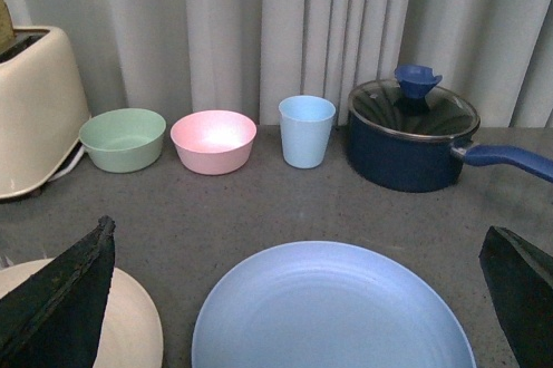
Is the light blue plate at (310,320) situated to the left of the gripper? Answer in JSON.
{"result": false}
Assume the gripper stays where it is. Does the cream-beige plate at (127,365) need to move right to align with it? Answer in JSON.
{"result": true}
